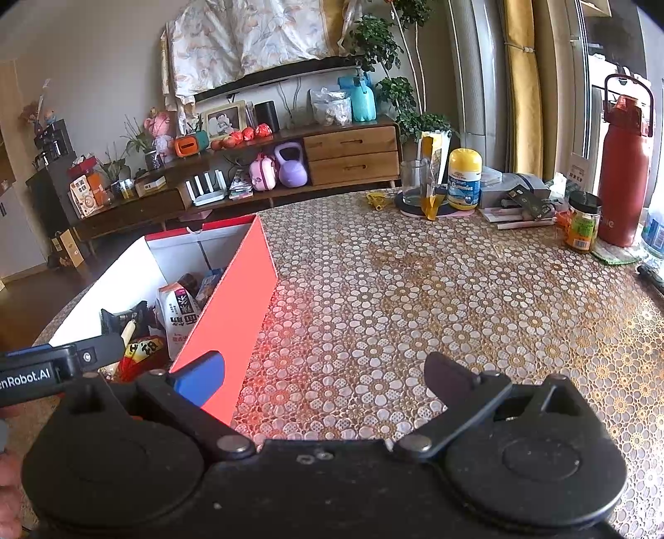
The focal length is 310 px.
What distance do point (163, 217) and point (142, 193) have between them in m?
0.230

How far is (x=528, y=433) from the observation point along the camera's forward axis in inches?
2.06

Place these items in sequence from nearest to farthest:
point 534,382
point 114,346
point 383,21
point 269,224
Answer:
point 114,346, point 534,382, point 269,224, point 383,21

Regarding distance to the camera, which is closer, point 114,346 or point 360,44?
point 114,346

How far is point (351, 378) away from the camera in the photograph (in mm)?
293

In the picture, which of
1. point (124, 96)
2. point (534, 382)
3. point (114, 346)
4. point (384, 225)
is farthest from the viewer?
point (124, 96)

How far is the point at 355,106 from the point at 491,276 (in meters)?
1.461

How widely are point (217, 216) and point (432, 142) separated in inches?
69.99

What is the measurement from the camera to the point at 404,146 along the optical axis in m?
1.517

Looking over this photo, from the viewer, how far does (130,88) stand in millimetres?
1527

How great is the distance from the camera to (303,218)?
610 millimetres

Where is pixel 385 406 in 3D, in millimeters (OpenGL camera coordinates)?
(53, -111, -260)

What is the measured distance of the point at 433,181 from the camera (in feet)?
1.612

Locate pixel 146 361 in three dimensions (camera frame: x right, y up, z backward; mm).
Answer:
(-200, -87, -296)

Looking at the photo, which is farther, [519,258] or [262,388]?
[519,258]

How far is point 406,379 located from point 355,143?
1490mm

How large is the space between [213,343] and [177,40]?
2.045m

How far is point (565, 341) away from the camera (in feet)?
0.865

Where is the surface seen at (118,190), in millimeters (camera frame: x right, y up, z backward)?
(-1559, 698, -1861)

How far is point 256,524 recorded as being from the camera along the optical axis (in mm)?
36

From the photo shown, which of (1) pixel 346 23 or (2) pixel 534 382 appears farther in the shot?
(1) pixel 346 23

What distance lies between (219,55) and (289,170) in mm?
892

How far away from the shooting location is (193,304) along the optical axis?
32.4 cm
